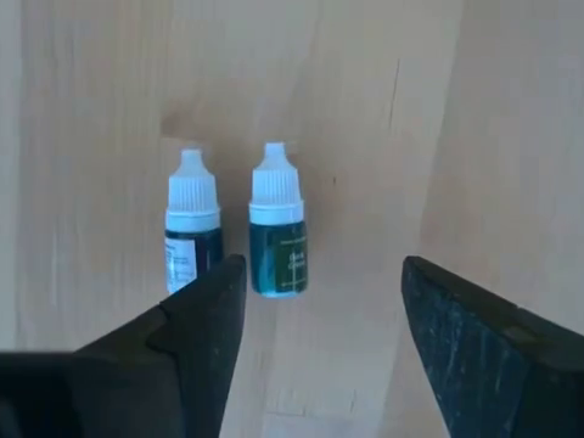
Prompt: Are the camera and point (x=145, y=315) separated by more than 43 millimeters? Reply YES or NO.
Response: YES.

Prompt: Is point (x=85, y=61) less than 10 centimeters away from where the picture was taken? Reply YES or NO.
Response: NO.

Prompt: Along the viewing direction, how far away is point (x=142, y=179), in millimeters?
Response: 135 millimeters.

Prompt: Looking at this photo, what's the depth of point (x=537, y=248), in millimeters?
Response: 146 millimeters.

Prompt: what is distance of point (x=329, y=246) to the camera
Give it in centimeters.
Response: 14 centimeters.

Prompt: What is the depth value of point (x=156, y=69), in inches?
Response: 5 inches.

